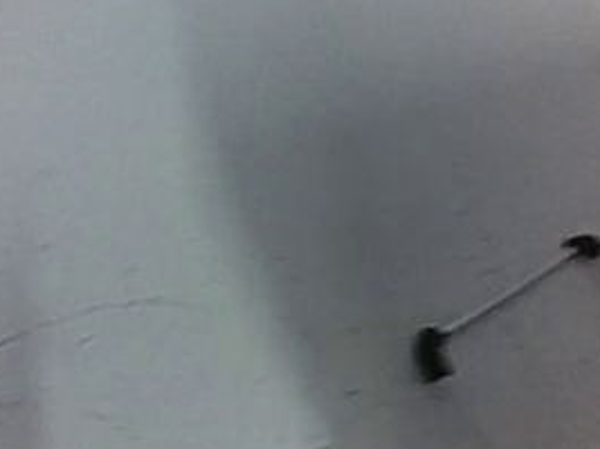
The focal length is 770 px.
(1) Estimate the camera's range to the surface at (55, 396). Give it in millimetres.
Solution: 279 mm
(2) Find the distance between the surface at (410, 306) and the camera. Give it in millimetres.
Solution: 370 mm
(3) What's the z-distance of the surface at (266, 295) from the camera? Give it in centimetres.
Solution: 33.7 cm
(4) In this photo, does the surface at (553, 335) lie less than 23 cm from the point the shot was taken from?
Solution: Nope
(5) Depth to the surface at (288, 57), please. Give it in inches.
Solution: 15.9 in
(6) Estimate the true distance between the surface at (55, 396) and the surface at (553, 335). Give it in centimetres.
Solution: 26.6 cm
